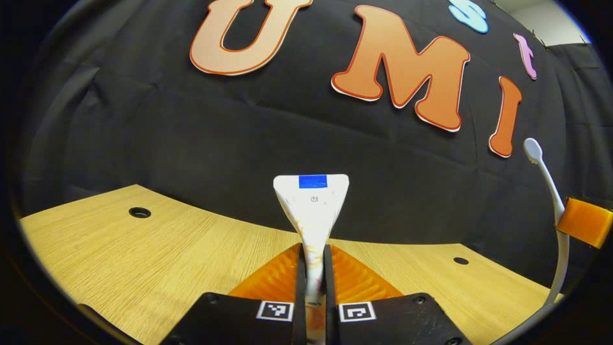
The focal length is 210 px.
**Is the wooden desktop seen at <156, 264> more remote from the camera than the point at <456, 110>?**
no

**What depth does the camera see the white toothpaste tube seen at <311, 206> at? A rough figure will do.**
Approximately 0.13 m.

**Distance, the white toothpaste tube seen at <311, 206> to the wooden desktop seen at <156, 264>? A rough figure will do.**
About 0.32 m.

